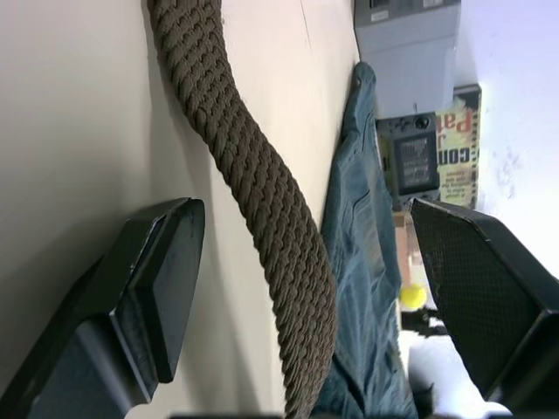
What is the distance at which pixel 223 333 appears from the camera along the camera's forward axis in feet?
0.381

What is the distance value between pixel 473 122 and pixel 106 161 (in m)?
0.795

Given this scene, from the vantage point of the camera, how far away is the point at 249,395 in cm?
13.0

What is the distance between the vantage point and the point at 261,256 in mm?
92

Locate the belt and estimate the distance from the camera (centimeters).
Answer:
(263,210), 9.2 centimeters

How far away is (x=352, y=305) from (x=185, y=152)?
0.206 meters

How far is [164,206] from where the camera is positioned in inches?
3.36

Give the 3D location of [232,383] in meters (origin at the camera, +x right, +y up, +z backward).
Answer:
(-0.016, -0.063, -0.120)

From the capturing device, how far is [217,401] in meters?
0.110

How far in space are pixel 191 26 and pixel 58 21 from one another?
3.5 cm

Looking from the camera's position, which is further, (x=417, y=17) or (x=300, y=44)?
(x=417, y=17)

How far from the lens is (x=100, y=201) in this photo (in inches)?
2.95

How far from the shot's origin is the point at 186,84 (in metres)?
0.093

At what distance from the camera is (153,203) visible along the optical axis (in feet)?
0.292

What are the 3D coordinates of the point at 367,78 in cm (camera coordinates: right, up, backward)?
(10.8, 15.2, -40.2)

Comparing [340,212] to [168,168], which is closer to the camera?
[168,168]

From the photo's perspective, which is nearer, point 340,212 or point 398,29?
point 340,212

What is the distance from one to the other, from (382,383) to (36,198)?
370 mm
